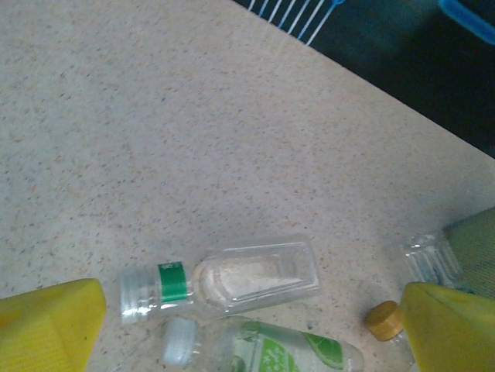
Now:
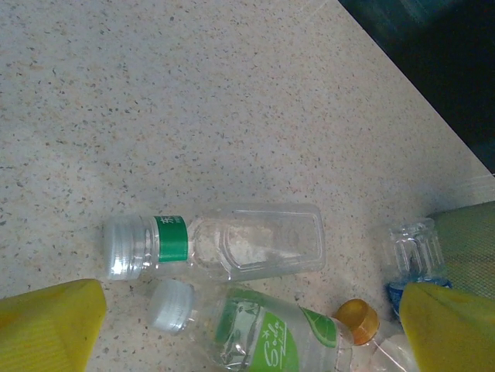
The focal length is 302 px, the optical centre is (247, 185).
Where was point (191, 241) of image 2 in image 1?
[188, 282]
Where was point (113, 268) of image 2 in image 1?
[124, 313]
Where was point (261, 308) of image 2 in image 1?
[260, 335]
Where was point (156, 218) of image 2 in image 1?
[159, 265]
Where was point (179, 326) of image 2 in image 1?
[186, 359]
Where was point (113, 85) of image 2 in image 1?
[119, 162]
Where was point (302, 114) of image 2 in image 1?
[291, 153]
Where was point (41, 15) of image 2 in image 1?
[62, 121]
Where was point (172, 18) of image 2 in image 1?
[163, 99]
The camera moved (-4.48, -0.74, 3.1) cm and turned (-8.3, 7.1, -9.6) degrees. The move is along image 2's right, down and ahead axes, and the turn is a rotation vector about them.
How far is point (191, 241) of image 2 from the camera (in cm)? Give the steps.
Match in image 1: (188, 282)
Lens distortion: small
Without the rotation = (188, 282) rotated by (8.3, -7.1, 9.6) degrees = (139, 224)
Shift in x = 139 - 191 = -52 px
Pixels from centre = 139 - 247 = -108 px
Depth = (focal length · move right - pixels from centre · move ahead) / shift = (302 · (-4.48) - (-108) · 3.1) / (-52) = (-1352.96 - (-334.8)) / (-52) = -1018.16 / (-52) = 19.6 cm
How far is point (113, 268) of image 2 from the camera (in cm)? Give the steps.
Match in image 1: (124, 313)
Lens distortion: small
Without the rotation = (124, 313) rotated by (8.3, -7.1, 9.6) degrees = (68, 245)
Shift in x = 68 - 113 = -45 px
Pixels from centre = 68 - 247 = -179 px
Depth = (focal length · move right - pixels from centre · move ahead) / shift = (302 · (-4.48) - (-179) · 3.1) / (-45) = (-1352.96 - (-554.9)) / (-45) = -798.06 / (-45) = 17.7 cm
